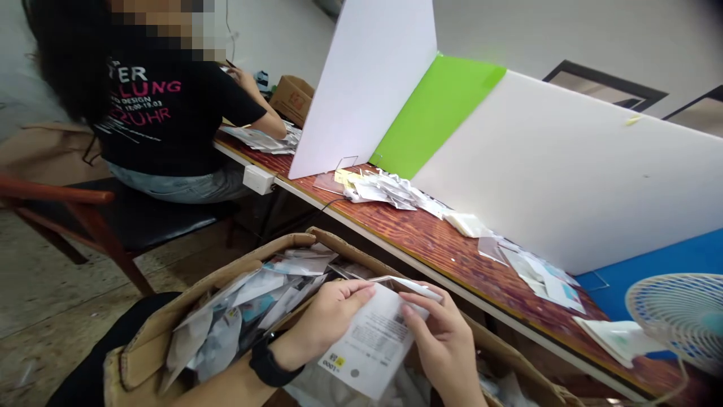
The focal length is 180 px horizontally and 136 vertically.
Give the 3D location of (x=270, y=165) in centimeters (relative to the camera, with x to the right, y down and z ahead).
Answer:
(-25.5, -15.4, 54.5)

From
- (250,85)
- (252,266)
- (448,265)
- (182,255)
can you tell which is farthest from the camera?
(182,255)

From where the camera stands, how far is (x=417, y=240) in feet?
1.665

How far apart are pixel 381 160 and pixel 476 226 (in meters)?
0.597

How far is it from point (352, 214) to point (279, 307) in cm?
30.5

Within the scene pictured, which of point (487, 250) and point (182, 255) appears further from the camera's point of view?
point (182, 255)

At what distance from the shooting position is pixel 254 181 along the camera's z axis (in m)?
0.525

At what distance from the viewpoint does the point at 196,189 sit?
579 millimetres

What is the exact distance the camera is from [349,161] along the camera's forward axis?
2.492ft

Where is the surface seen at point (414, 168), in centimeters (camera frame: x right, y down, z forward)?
(29.6, -22.2, 86.2)

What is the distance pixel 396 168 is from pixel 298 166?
1.906 feet

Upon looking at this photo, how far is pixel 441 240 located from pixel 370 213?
0.257 m

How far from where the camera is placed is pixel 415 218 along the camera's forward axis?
63.6 centimetres

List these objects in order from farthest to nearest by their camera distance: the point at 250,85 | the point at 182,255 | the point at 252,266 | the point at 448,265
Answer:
the point at 182,255 > the point at 250,85 > the point at 448,265 > the point at 252,266

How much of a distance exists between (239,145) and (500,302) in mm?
920

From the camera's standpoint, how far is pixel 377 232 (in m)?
0.475

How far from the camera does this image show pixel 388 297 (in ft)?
0.782

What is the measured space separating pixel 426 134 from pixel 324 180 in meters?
0.530

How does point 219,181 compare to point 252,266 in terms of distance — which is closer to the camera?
point 252,266

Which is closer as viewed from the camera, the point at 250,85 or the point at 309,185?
the point at 309,185

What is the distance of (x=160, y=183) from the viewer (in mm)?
554

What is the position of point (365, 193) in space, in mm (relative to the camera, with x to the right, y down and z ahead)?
(37, -39, 540)

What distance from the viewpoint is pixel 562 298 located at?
533 millimetres
